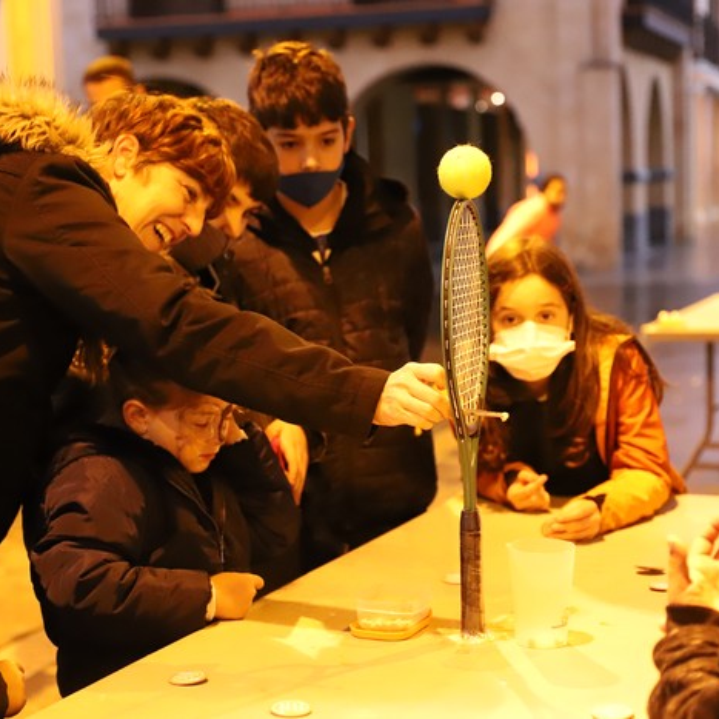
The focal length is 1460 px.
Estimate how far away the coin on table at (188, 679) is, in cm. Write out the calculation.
Edge pixels: (170, 678), (208, 678)
Physical span ≈ 5.3 cm
Span in pixels = 208 - 170 = 38 px
Depth = focal length * physical span / span in pixels = 1460 * 5.3 / 38 = 203.6 cm
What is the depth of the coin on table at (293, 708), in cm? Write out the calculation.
Edge pixels: (269, 709), (311, 709)
Physical span ≈ 5.6 cm
Span in pixels = 311 - 269 = 42 px
Depth = focal length * physical span / span in pixels = 1460 * 5.6 / 42 = 194.7 cm
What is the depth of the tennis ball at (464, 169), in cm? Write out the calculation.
Edge pixels: (464, 144), (464, 200)
Physical span ≈ 7.8 cm
Span in pixels = 200 - 144 = 56 px
Depth = focal length * physical span / span in pixels = 1460 * 7.8 / 56 = 203.4 cm
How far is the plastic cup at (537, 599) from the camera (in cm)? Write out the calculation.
Edge pixels: (541, 537), (541, 648)
Physical span ≈ 16.6 cm
Span in pixels = 648 - 537 = 111 px
Depth = focal length * physical span / span in pixels = 1460 * 16.6 / 111 = 218.3 cm
